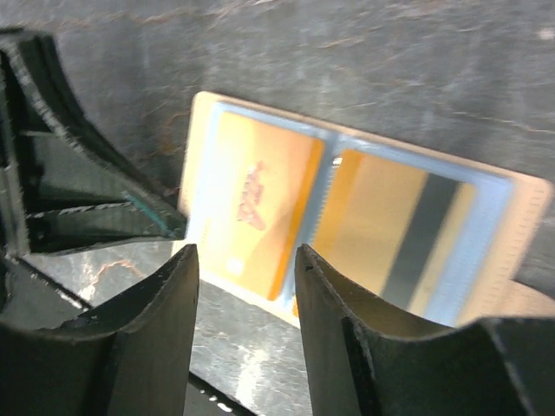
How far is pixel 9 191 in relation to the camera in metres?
0.16

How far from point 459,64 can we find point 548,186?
0.06 meters

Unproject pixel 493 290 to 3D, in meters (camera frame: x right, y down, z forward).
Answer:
(0.087, 0.034, 0.158)

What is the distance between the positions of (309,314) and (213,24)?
15.6cm

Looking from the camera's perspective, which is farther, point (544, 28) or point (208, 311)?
point (208, 311)

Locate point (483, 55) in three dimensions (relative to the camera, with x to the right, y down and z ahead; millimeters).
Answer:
(78, -58, 148)

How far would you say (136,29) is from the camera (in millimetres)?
212

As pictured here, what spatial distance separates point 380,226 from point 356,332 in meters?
0.11

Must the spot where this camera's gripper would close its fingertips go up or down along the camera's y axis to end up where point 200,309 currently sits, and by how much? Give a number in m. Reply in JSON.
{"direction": "down", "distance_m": 0.045}

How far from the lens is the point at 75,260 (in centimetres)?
26.9

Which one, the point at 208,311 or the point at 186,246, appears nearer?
the point at 186,246

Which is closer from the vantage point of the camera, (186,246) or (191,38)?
(186,246)

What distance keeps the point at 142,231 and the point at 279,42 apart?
12.0cm

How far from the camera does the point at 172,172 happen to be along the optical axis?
0.22 metres

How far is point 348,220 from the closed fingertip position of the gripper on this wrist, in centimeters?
5.1

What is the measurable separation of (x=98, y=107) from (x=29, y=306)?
0.627 feet

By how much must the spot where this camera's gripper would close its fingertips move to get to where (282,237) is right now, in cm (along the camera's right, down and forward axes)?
(1.5, -0.3, 3.6)

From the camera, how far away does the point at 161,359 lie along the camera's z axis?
82 mm

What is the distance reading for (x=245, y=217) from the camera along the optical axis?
0.621 ft

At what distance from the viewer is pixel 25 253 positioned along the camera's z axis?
170 mm

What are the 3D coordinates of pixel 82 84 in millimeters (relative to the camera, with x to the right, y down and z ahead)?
(-128, -81, 237)

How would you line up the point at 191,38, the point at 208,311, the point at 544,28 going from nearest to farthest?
the point at 544,28, the point at 191,38, the point at 208,311

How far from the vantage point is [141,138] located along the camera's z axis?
0.22 meters

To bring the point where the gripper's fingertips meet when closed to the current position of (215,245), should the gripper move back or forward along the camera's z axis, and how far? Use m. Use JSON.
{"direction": "forward", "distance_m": 0.049}

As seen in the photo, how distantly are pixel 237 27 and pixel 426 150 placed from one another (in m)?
0.11

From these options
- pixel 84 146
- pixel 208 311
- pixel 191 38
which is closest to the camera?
pixel 84 146

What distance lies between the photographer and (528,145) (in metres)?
0.15
